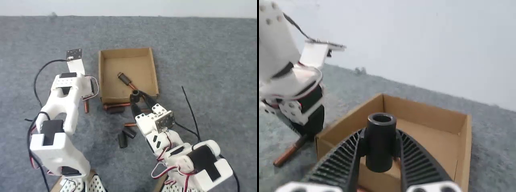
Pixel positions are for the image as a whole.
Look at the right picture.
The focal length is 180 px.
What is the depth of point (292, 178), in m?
0.194
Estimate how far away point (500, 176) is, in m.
0.216
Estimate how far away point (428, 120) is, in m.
0.296
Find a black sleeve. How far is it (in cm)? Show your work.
Pixel: (380, 160)
Endpoints: (379, 172), (380, 112)
Span in the image = sqrt((380 - 379)^2 + (172 - 112)^2) = 60 px
Real span: about 3.9 cm
Depth = focal length * real span / span in the image = 180 * 3.9 / 60 = 11.7 cm
